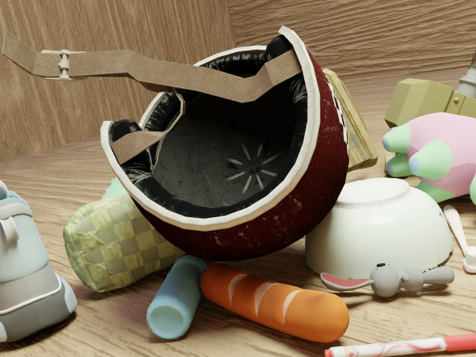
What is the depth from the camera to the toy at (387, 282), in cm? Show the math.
Opposite edges: (321, 279), (454, 279)
Real size parallel to the image plane ≈ 11.7 cm
Apparent size = 454 - 321 = 133 px
Focal length ≈ 500 px
Distance = focal length · real size / apparent size = 500 · 11.7 / 133 = 44.0 cm
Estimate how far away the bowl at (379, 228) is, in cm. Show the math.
Opposite edges: (305, 241), (448, 224)
Real size parallel to the image plane ≈ 15.3 cm
Apparent size = √((448 - 305)² + (241 - 224)²) = 144 px
Distance = focal length · real size / apparent size = 500 · 15.3 / 144 = 53.1 cm
